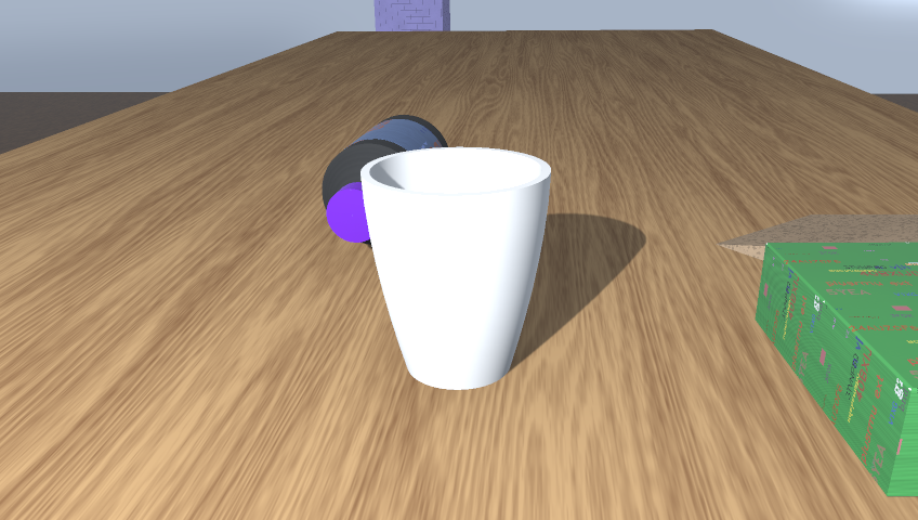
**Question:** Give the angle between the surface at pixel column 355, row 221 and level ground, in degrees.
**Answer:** 90°

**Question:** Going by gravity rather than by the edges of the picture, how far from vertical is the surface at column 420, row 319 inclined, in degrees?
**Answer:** 12°

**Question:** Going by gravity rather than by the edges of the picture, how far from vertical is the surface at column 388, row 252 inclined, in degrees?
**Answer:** 8°

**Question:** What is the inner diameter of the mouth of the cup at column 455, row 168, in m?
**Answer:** 0.07 m

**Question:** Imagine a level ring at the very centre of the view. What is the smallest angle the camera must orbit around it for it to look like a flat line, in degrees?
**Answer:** 21°

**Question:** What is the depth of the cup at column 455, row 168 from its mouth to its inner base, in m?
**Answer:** 0.08 m

